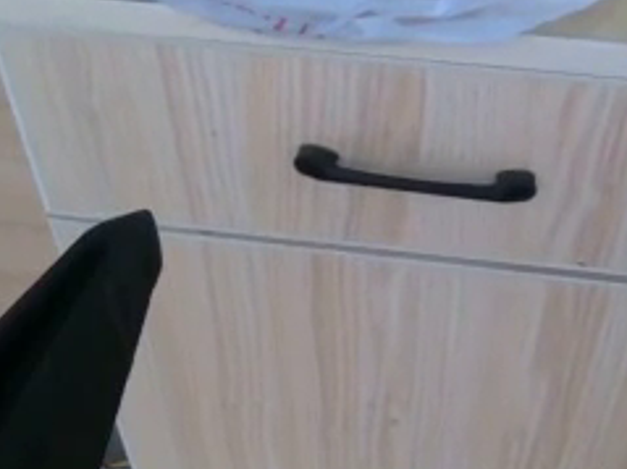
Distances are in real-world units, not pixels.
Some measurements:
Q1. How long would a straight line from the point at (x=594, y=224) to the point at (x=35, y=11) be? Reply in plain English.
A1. That's roughly 31.3 centimeters.

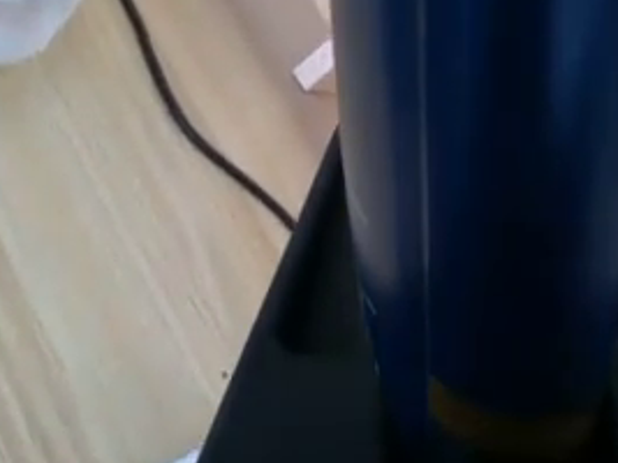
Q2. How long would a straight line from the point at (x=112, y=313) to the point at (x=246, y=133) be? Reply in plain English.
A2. That's roughly 16.4 centimeters.

